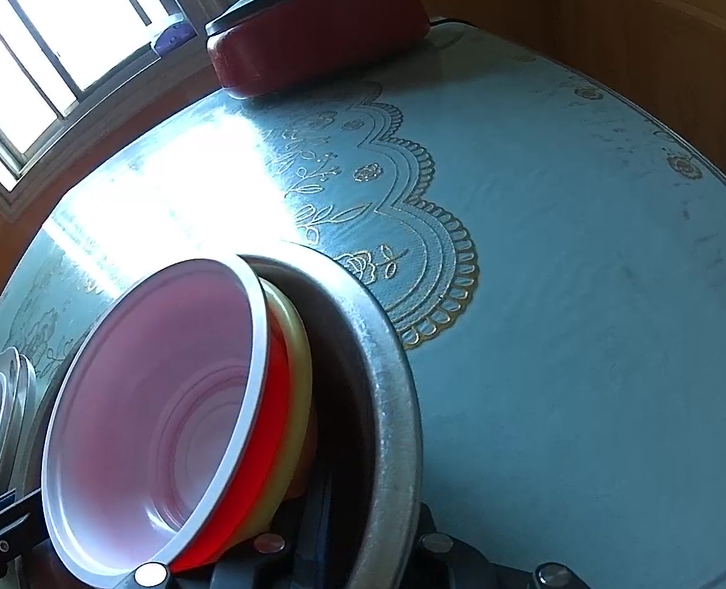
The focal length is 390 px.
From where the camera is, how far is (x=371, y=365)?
0.095m

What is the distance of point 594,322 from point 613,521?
79mm

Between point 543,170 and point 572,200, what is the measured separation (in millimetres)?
33

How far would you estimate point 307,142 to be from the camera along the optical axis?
329 millimetres

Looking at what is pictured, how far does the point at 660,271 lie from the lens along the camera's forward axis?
0.470 ft

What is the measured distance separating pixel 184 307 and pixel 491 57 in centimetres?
43.6

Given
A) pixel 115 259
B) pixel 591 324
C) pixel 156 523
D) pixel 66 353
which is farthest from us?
pixel 115 259

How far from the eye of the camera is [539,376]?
5.17 inches

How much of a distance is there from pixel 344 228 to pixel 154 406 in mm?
140

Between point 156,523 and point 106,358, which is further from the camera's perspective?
point 106,358

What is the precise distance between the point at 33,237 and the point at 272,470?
2166 millimetres

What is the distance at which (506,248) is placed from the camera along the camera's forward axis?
17.7 cm

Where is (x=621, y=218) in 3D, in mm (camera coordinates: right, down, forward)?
(136, -47, 170)

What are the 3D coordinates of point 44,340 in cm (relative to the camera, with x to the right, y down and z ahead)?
(-32.3, 3.0, 29.2)

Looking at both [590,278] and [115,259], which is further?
[115,259]

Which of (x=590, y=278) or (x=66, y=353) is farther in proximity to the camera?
(x=66, y=353)

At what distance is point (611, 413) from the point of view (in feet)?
0.370

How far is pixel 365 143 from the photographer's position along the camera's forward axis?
29.0 cm

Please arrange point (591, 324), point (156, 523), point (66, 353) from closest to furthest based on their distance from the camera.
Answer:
point (156, 523) < point (591, 324) < point (66, 353)

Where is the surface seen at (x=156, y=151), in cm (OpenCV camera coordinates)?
(-33.0, -25.0, 53.9)

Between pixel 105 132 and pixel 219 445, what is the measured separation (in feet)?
5.334

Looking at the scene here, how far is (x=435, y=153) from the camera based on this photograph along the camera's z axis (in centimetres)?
25.2

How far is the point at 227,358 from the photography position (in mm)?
144
